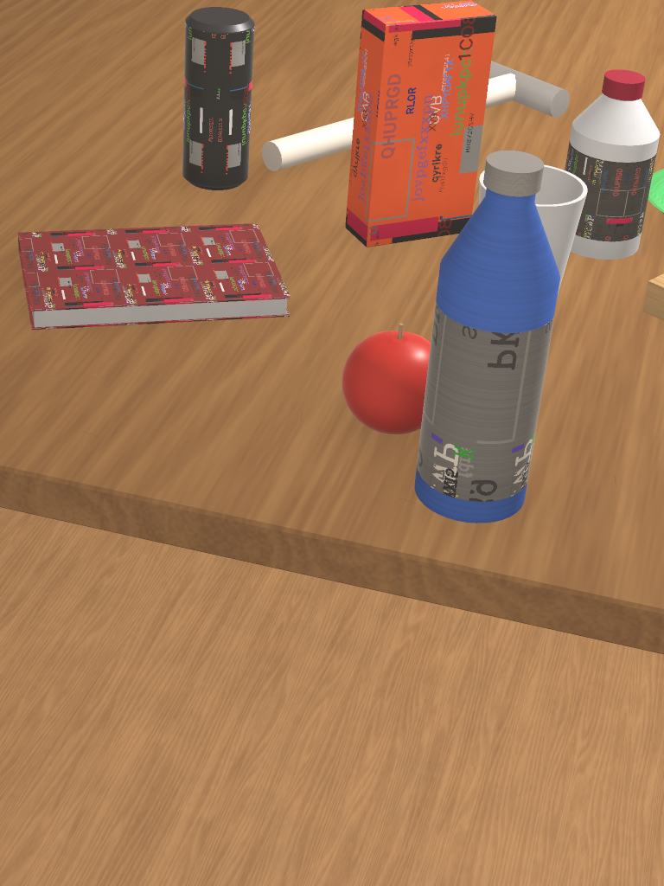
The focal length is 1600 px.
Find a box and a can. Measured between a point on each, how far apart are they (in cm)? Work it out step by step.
Box: at (418, 120), depth ≈ 116.9 cm
Can: at (217, 97), depth ≈ 123.3 cm
Offset across the image ≈ 15.4 cm
Depth offset = 123.3 - 116.9 = 6.4 cm
Distance = sqrt(offset across the image^2 + depth offset^2) = sqrt(15.4^2 + 6.4^2) = 16.7 cm
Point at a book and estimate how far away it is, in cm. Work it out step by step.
Position in the image: (150, 276)
Edge pixels: (23, 281), (276, 268)
Span in the image = sqrt((276 - 23)^2 + (281 - 268)^2) = 253 px
Actual span ≈ 17.7 cm
Distance from the camera = focal length * actual span / span in the image = 1600 * 17.7 / 253 = 111.9 cm
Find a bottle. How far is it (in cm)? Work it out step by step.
Position in the image: (488, 350)
Edge pixels: (461, 521), (518, 151)
Span in the image = sqrt((518 - 461)^2 + (521 - 151)^2) = 374 px
Actual span ≈ 21.2 cm
Distance from the camera = focal length * actual span / span in the image = 1600 * 21.2 / 374 = 90.7 cm
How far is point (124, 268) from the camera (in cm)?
111.9
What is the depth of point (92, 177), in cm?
128.3
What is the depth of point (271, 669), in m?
1.831
